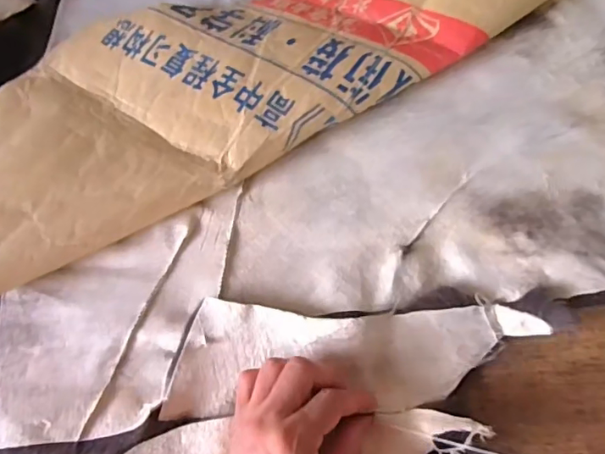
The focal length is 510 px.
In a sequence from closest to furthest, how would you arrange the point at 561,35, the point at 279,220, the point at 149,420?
the point at 149,420
the point at 279,220
the point at 561,35

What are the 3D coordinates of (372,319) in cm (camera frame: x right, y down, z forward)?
(5.3, 6.9, 39.6)

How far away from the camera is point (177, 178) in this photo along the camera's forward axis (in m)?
0.412

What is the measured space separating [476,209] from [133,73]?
0.330m

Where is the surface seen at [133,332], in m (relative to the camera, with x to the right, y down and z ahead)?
(-0.130, 0.080, 0.398)

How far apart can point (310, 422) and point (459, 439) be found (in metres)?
0.101

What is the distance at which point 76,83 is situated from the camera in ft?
1.529

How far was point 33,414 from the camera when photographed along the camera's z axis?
37.8cm

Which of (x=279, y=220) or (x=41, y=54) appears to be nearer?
(x=279, y=220)

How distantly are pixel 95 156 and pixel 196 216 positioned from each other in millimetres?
96

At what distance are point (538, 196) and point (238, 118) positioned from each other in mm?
263

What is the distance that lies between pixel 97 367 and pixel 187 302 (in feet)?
0.262

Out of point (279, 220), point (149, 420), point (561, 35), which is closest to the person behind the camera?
point (149, 420)

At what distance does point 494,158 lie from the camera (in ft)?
1.467

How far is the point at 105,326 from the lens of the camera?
402mm

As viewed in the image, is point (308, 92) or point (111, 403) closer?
point (111, 403)

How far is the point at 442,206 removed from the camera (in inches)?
17.00

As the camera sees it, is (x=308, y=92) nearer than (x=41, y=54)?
Yes

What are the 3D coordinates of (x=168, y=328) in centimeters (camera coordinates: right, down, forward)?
(-10.4, 7.7, 40.2)

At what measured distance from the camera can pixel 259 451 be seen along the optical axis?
323 millimetres

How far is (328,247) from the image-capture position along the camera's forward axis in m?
0.425

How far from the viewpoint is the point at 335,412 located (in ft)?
1.118

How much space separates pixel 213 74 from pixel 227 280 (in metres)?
0.182
